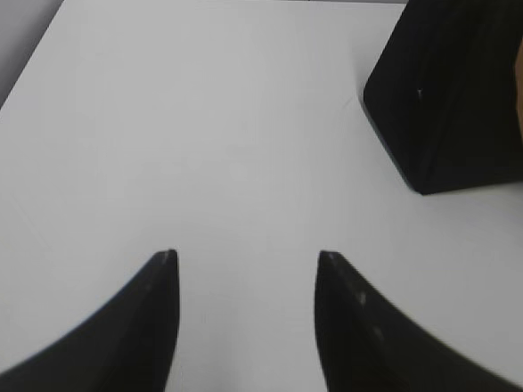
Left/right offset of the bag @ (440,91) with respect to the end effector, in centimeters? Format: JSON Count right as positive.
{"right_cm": 17.5}
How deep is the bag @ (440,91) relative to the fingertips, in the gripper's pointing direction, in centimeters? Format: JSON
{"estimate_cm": 28.8}
